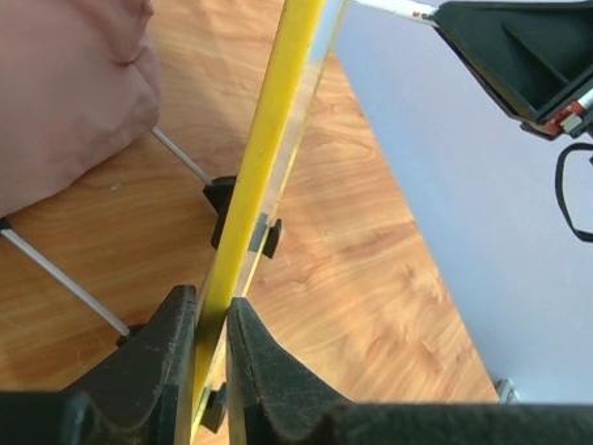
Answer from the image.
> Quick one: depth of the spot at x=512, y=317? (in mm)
roughly 818 mm
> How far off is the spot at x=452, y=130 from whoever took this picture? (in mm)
roughly 822 mm
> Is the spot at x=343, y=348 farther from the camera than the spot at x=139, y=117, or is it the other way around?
the spot at x=343, y=348
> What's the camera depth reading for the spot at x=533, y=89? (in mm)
roughly 333 mm
